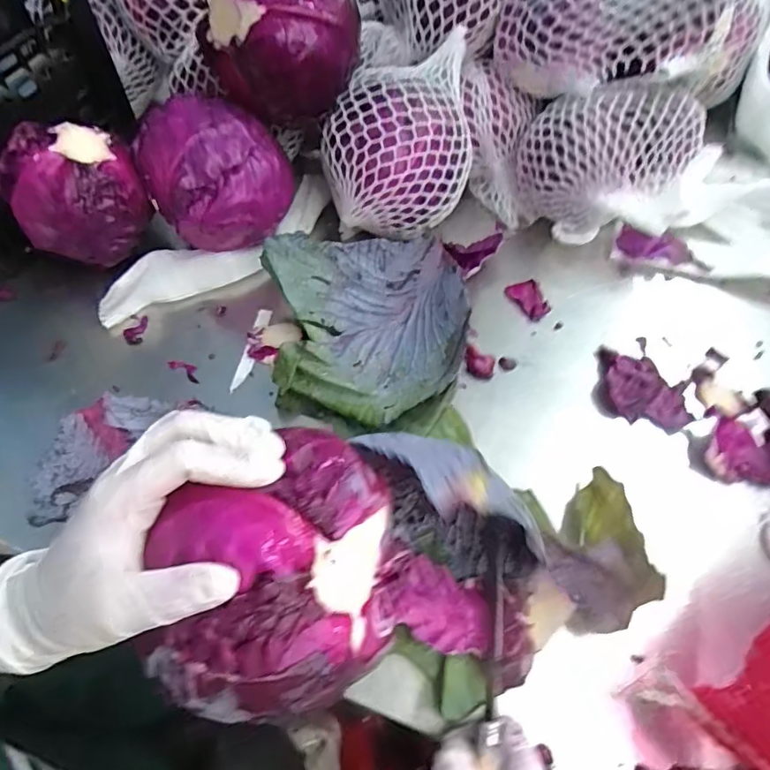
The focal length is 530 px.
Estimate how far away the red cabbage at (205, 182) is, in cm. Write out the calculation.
Opposite edges: (138, 172), (293, 172)
True span ≈ 13.9 cm
Apparent span = 293 - 138 = 155 px
Distance = focal length × true span / apparent span = 530 × 13.9 / 155 = 47.5 cm
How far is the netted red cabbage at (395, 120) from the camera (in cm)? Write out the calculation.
Opposite edges: (465, 28), (345, 238)
True span ≈ 22.3 cm
Apparent span = √((465 - 345)² + (238 - 28)²) = 242 px
Distance = focal length × true span / apparent span = 530 × 22.3 / 242 = 48.8 cm
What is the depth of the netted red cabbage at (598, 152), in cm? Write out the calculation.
Opposite edges: (520, 208), (686, 90)
True span ≈ 19.9 cm
Apparent span = √((686 - 520)² + (208 - 90)²) = 204 px
Distance = focal length × true span / apparent span = 530 × 19.9 / 204 = 51.7 cm
